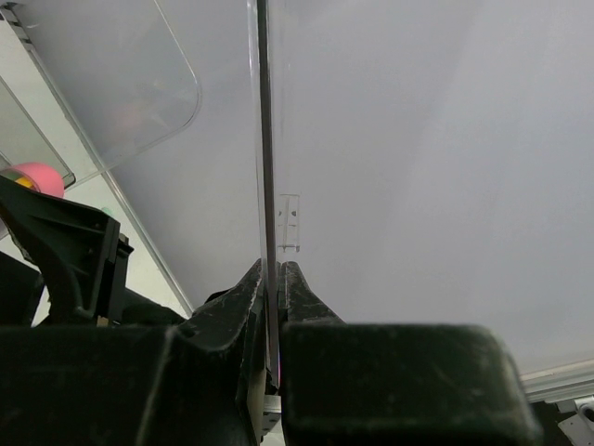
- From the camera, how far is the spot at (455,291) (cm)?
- It's about 71 centimeters away.
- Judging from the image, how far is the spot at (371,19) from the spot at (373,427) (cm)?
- It's about 64 centimeters.
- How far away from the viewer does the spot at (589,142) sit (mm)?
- It's about 591 millimeters away.
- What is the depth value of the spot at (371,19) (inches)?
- Estimated at 22 inches.
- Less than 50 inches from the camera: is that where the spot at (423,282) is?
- yep
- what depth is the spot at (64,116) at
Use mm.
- 601 millimeters or so.
